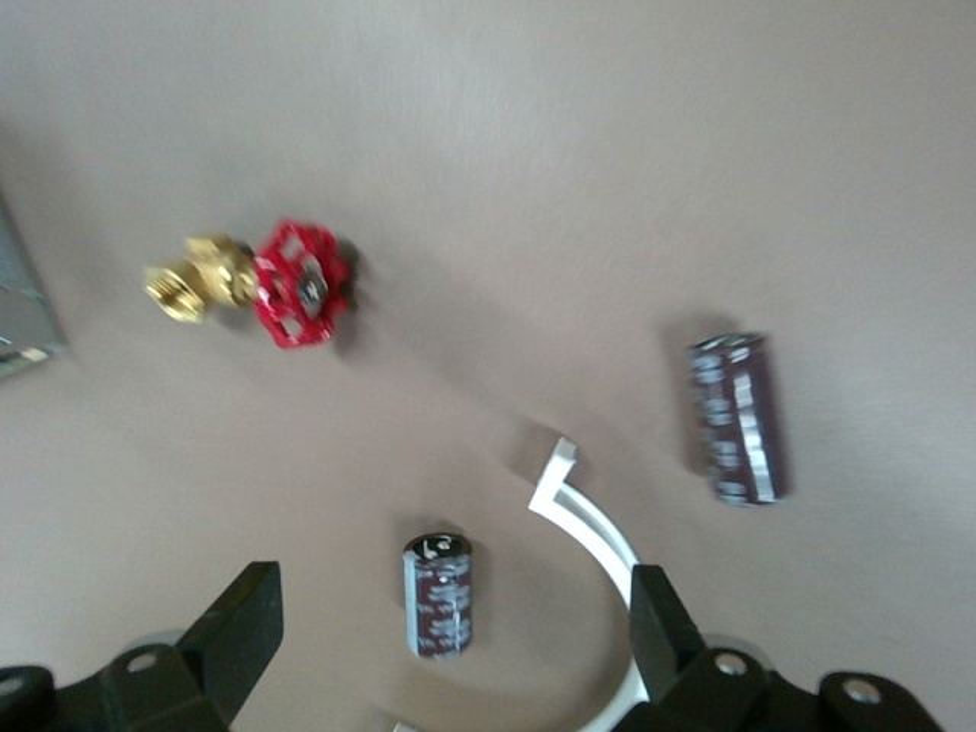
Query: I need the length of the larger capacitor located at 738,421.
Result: 6.3 centimetres
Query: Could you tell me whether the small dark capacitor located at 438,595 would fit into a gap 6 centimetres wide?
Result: Yep
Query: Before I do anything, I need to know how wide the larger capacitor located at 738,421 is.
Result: 2.7 centimetres
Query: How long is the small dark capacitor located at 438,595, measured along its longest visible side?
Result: 5.5 centimetres
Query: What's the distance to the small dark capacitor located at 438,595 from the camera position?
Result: 25.5 centimetres
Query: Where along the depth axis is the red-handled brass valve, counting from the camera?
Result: 22.3 centimetres
